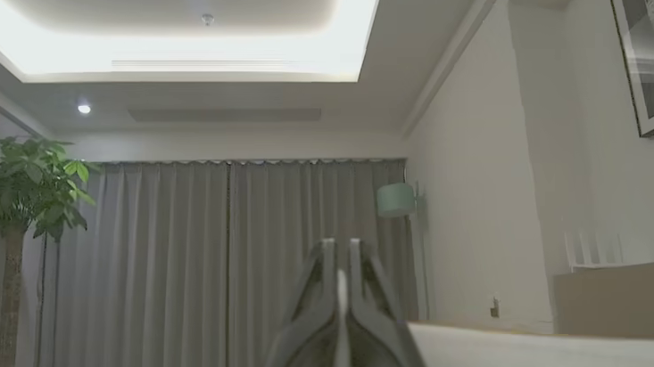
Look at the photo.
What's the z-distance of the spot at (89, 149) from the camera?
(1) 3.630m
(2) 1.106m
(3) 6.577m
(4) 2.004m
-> 1
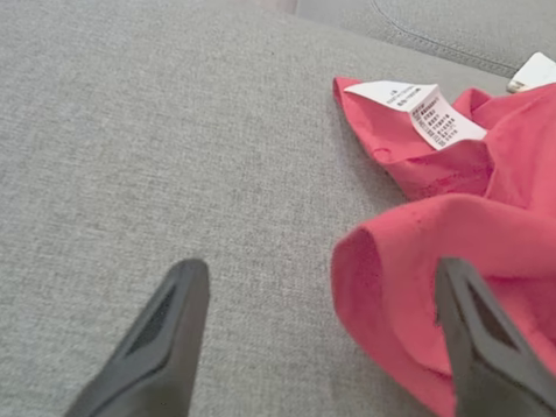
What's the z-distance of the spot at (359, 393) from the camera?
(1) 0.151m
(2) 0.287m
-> 1
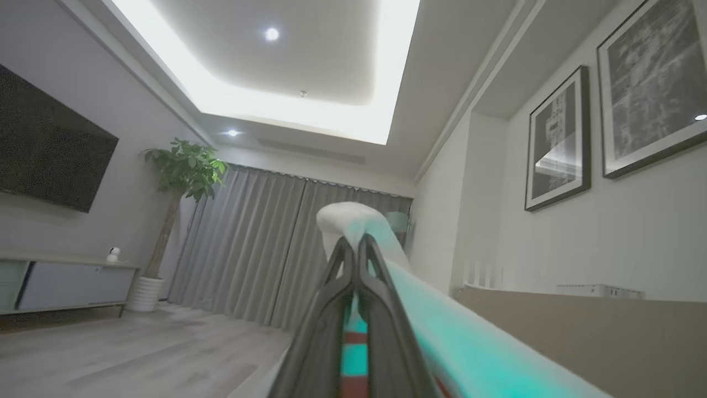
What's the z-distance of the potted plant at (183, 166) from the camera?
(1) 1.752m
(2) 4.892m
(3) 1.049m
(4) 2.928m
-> 4
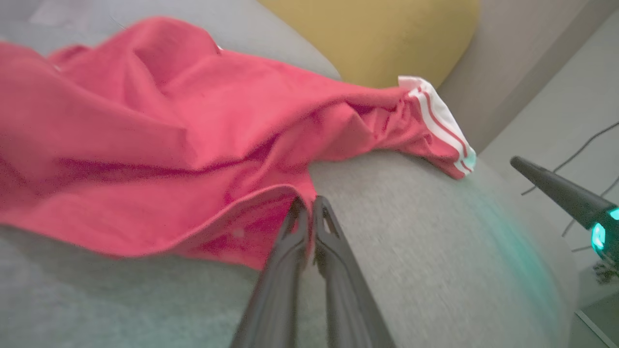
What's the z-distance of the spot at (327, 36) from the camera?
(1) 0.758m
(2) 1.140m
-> 1
